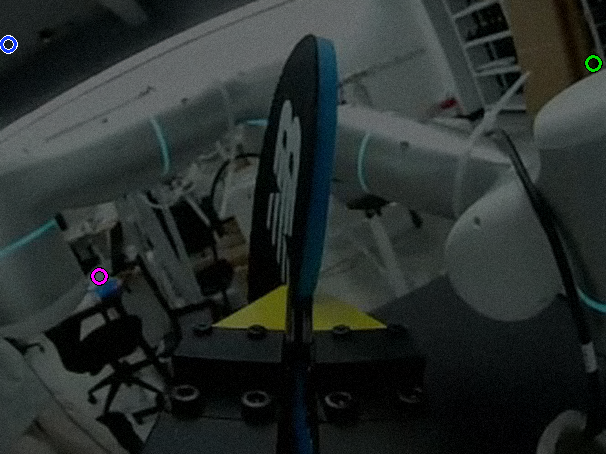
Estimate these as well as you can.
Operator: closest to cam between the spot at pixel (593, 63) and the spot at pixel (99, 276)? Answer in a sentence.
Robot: That would be the spot at pixel (99, 276).
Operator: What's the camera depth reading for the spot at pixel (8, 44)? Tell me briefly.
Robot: About 3.45 meters.
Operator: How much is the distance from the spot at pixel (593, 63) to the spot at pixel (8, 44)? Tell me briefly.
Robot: Just about 6.53 meters.
